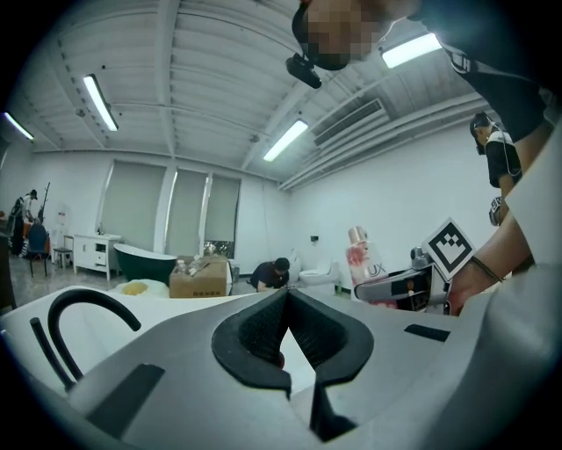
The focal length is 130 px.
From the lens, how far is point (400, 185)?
1642mm

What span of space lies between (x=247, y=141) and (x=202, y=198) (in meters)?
1.68

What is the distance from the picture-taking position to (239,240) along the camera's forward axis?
322.3 cm

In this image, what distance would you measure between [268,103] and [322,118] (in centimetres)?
87.9

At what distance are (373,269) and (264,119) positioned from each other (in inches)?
102.40

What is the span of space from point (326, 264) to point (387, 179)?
1834 mm

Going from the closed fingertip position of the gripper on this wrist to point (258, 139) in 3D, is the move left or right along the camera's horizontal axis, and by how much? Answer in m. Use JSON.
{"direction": "left", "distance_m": 0.518}

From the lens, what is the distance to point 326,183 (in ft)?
9.79

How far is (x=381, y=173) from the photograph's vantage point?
6.305 ft

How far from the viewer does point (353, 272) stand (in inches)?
8.39

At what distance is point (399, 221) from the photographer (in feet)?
5.42

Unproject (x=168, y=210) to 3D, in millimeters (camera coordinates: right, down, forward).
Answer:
(-2554, -298, 2389)

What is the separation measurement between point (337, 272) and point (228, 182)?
3.29 metres

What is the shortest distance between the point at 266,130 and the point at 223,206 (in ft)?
6.68

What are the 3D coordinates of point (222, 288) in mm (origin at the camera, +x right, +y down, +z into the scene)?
(-838, 892, 1625)

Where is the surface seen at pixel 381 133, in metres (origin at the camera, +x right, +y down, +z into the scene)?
(1.442, -1.341, 1.464)

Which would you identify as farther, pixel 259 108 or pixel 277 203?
pixel 277 203

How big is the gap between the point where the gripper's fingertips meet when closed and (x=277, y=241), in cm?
364.8

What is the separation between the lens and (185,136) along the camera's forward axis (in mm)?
2193

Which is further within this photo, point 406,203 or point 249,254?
point 249,254

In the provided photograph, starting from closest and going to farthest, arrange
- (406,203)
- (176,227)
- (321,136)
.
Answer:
(406,203), (321,136), (176,227)

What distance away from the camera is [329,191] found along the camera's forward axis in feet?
9.46

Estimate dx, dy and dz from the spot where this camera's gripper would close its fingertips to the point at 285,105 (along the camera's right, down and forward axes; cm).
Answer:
(2.3, -173.9, 141.6)

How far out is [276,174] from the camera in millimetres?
3649

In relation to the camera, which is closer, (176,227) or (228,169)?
(176,227)

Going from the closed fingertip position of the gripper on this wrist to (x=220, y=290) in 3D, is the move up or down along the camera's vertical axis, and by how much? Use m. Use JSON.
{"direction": "down", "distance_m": 0.864}

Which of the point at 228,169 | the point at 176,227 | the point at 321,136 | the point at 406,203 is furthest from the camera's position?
the point at 228,169
